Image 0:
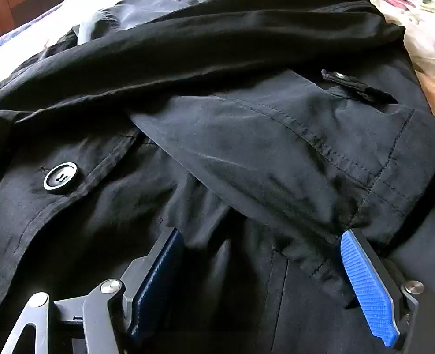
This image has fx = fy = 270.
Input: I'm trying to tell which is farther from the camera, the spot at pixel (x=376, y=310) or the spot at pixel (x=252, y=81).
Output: spot at pixel (x=252, y=81)
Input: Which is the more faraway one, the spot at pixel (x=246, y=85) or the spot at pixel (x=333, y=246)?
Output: spot at pixel (x=246, y=85)
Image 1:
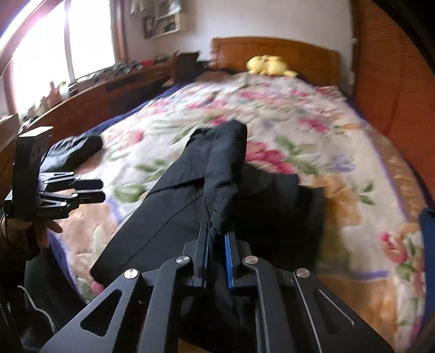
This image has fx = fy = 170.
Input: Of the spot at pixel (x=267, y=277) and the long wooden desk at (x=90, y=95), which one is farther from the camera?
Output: long wooden desk at (x=90, y=95)
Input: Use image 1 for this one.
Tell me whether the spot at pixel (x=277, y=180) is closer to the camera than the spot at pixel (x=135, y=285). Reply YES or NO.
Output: NO.
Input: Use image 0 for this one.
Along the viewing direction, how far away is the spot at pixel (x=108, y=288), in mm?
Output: 71
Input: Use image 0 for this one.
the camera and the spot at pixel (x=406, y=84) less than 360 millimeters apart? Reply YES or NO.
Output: YES.
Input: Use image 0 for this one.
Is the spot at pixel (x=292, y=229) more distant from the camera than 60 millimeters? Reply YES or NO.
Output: YES.
